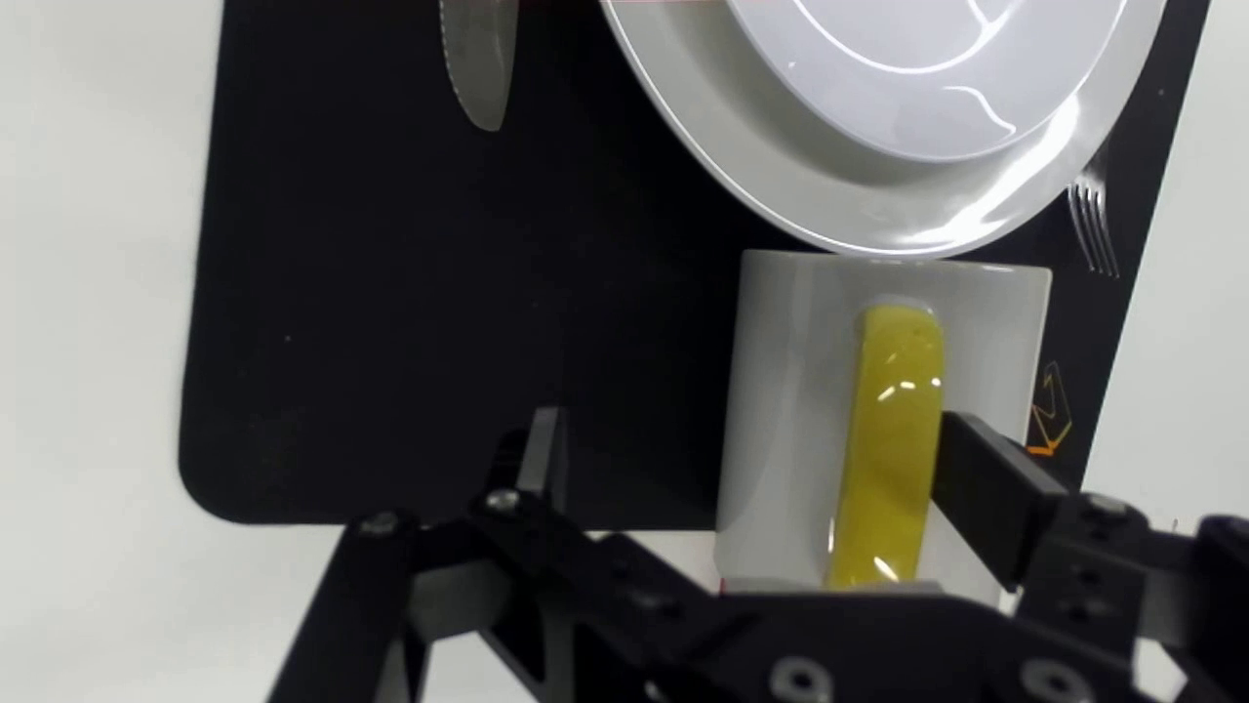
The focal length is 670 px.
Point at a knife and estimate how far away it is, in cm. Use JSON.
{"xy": [480, 68], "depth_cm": 18.2}
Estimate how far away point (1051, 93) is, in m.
0.226
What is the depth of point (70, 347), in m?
0.158
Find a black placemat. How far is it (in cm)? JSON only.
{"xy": [390, 294], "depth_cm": 18.4}
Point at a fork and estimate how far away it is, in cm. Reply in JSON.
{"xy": [1093, 229], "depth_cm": 28.4}
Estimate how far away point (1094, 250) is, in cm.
28.4
